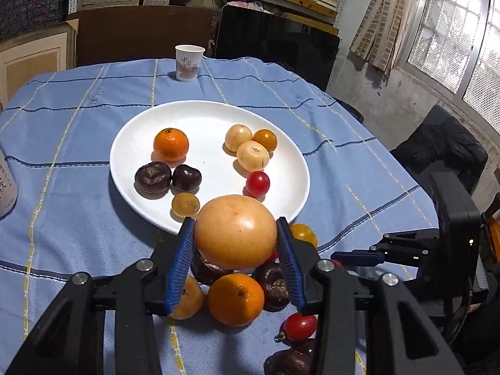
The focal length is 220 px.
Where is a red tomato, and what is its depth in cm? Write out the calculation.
Location: (258, 182)
Edges: (246, 184), (269, 184)
Apparent size = 269 - 246 = 23 px
Real size ≈ 2.8 cm
Depth = focal length × real size / apparent size = 220 × 2.8 / 23 = 26.8 cm
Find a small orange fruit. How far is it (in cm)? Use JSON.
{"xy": [236, 296], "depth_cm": 15.0}
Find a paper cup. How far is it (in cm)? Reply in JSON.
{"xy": [187, 56], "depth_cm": 46.4}
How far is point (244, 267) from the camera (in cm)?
10.3
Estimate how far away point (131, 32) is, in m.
1.007
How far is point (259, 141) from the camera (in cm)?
31.7
